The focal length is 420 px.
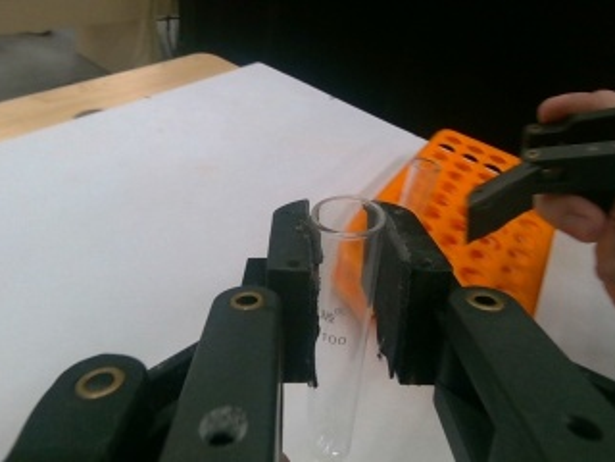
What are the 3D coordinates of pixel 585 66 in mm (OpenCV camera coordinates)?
(565, -335, 856)

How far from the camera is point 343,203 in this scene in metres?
0.097

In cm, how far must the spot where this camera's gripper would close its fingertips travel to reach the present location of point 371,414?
16.3

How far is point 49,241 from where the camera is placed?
0.278 m

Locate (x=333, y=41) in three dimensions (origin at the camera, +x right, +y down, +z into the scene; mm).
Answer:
(74, -541, 1192)

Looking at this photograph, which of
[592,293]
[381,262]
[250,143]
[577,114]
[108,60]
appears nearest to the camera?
[381,262]

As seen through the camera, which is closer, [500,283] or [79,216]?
[500,283]

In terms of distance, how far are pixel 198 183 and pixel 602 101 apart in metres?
0.285

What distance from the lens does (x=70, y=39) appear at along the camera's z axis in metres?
2.088

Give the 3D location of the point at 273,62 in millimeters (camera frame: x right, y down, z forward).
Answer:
(-110, -550, 1360)

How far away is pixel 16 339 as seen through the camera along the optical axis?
22.4cm

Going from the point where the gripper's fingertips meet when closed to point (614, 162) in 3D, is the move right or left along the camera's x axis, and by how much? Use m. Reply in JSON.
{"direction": "right", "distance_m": 0.123}

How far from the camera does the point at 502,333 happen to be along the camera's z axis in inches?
2.54

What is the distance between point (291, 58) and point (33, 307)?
1.226 m

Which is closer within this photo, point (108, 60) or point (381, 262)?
point (381, 262)

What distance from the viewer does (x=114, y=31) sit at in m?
1.749

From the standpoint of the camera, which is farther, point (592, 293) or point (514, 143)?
point (514, 143)

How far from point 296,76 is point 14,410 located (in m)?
1.267

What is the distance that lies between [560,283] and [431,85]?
0.825m

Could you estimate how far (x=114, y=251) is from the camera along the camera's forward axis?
0.934ft

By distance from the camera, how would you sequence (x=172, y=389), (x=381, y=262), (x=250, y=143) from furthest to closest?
(x=250, y=143) → (x=381, y=262) → (x=172, y=389)

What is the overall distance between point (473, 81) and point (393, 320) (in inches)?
41.34

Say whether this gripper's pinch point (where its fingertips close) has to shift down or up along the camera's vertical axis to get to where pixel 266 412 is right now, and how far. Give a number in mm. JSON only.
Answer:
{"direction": "down", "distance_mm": 20}

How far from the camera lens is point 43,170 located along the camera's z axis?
330 millimetres

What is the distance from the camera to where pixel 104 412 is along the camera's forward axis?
0.052 metres

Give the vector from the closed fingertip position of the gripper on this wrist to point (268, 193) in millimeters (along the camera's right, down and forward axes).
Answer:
(-42, -35, 255)

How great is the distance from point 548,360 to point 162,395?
0.058 m
